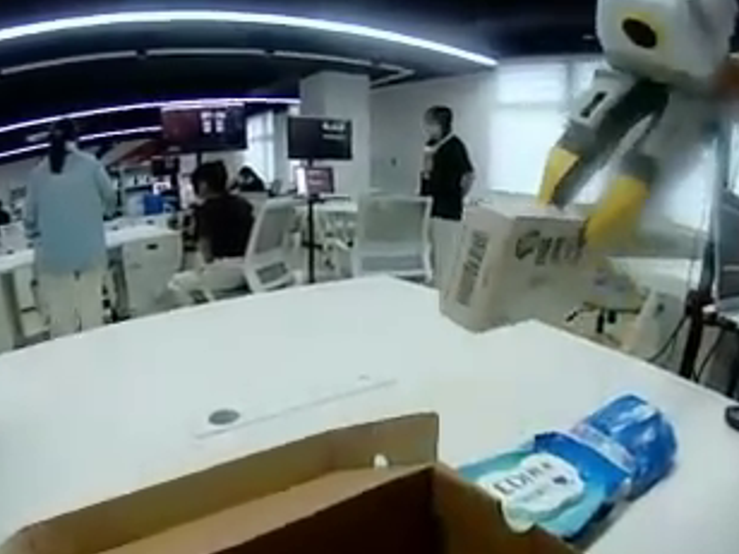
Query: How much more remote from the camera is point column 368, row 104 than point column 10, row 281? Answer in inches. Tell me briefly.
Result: Something like 152.3 inches.
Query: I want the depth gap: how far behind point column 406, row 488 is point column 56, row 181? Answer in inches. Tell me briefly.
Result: Estimated 76.9 inches.
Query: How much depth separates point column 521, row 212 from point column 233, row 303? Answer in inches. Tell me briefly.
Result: Roughly 35.5 inches.
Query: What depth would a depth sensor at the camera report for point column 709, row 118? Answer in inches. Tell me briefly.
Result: That's 9.9 inches.
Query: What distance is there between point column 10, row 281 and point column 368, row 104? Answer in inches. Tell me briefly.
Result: Close to 195.7 inches.
